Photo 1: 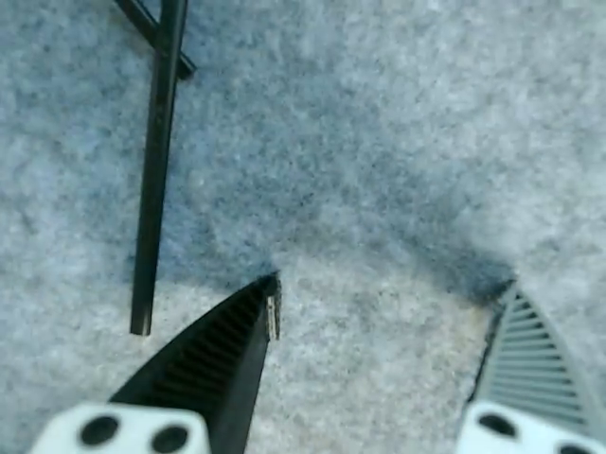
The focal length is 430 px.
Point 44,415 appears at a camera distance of 153 mm.
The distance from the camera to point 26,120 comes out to 147 mm.
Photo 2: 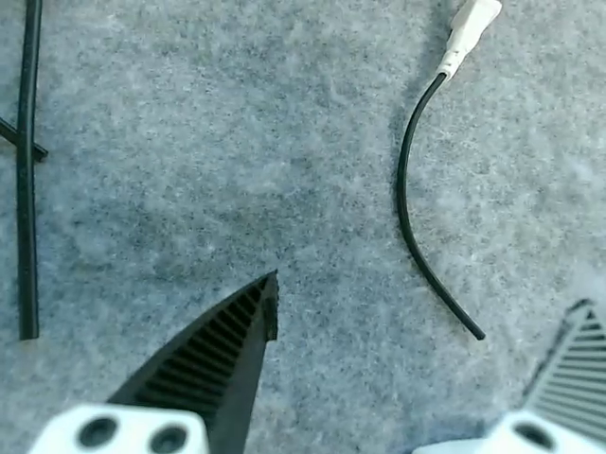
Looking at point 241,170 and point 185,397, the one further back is point 241,170.
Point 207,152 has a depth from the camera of 234 mm.
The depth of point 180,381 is 92 mm.
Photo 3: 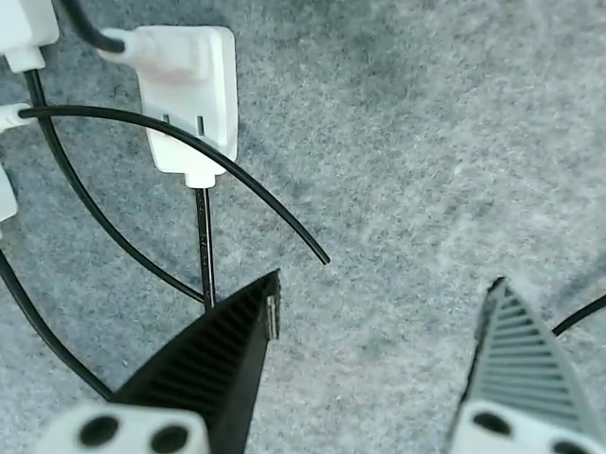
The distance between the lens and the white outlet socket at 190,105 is 193 mm.
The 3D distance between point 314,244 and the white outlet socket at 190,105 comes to 85 mm.
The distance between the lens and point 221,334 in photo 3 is 105 mm.
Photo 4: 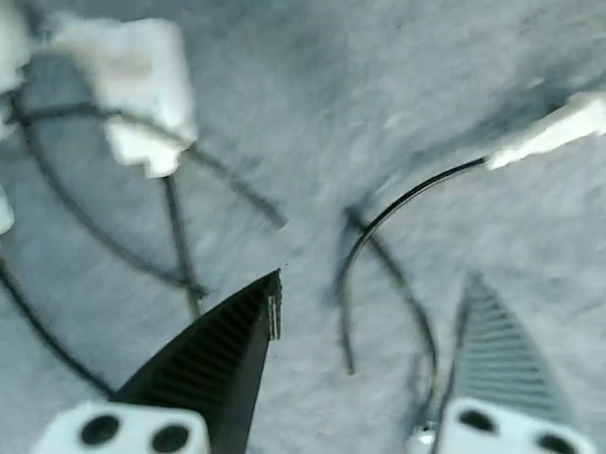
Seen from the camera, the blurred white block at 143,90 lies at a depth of 207 mm.
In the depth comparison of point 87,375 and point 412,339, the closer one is point 412,339.
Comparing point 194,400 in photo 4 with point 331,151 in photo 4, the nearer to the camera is point 194,400 in photo 4.
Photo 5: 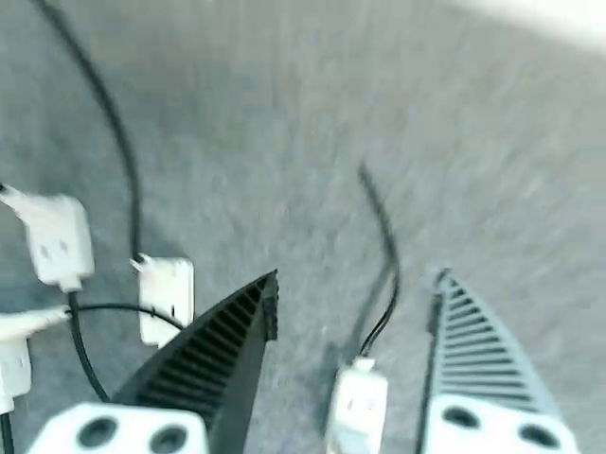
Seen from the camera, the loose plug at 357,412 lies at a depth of 282 mm.
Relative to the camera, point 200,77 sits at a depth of 403 mm.
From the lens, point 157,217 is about 390 mm away.
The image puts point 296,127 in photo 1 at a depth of 137 mm.
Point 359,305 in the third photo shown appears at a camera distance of 221 mm.
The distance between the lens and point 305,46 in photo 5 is 377 mm.
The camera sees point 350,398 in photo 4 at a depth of 230 mm.
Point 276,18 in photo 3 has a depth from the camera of 186 mm.
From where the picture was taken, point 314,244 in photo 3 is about 199 mm away.
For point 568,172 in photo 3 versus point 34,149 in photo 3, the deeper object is point 34,149 in photo 3.
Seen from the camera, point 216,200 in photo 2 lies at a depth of 228 mm.
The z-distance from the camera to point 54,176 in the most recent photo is 426 mm.
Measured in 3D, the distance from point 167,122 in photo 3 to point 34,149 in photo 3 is 81 mm.
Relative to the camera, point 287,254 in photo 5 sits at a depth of 341 mm.
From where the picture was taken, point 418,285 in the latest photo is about 300 mm away.
